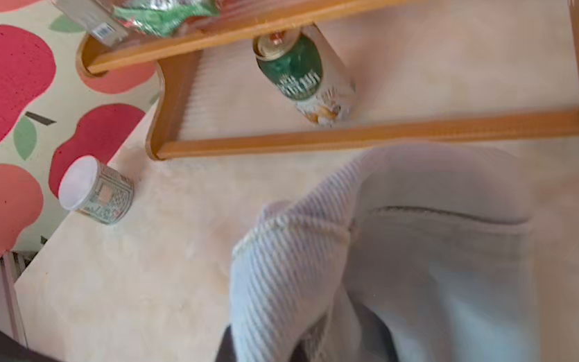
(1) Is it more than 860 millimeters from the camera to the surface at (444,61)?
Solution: No.
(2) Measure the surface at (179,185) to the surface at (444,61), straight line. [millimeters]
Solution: 347
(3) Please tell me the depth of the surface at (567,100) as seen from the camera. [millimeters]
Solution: 401
